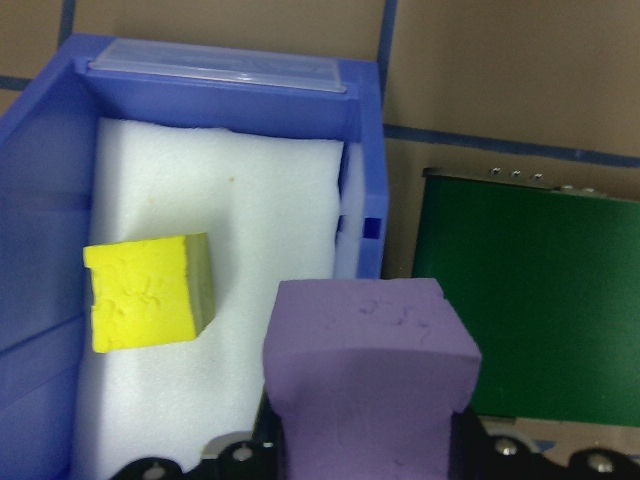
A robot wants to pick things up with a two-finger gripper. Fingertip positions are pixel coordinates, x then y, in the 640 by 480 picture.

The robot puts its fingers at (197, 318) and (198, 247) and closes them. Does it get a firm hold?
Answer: No

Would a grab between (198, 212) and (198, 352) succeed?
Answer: Yes

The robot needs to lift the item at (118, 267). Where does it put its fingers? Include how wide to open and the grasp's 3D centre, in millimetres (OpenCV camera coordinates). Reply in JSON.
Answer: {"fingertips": [[131, 352], [184, 221]], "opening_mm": 90, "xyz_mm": [-105, 29, 292]}

